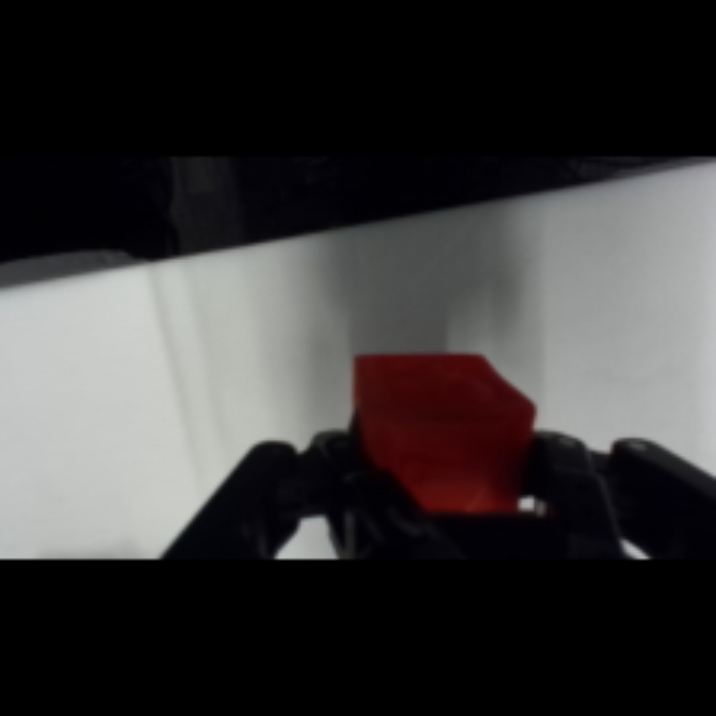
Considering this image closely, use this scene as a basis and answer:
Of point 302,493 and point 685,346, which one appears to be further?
point 685,346

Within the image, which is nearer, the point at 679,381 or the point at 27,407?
the point at 679,381

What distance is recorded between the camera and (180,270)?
0.755 feet

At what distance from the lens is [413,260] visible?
0.222m

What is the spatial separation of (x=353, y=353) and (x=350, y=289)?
38 millimetres

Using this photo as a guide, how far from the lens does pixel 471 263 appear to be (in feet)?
0.724

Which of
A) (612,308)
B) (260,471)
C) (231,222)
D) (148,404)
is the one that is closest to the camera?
(260,471)

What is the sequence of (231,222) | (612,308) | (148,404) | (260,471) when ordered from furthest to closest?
(231,222) → (148,404) → (612,308) → (260,471)

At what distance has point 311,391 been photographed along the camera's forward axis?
0.791 feet

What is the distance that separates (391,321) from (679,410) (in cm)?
18.0

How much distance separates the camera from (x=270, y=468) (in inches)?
4.04

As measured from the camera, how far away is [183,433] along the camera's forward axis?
0.252 metres

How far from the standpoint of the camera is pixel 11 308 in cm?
24.1

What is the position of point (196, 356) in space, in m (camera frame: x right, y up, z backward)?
(-0.101, 0.004, -0.241)

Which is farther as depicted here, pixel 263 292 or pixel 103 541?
pixel 103 541

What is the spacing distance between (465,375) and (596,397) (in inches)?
5.34

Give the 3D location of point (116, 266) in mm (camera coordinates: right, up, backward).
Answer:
(-147, 58, -234)

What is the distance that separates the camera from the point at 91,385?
0.816ft

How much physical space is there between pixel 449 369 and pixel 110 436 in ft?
0.755

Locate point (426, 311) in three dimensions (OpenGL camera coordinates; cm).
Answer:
(4.0, 3.0, -22.7)

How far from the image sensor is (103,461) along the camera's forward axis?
25.9cm

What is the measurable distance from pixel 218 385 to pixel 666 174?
0.919ft

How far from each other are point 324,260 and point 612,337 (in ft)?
0.567
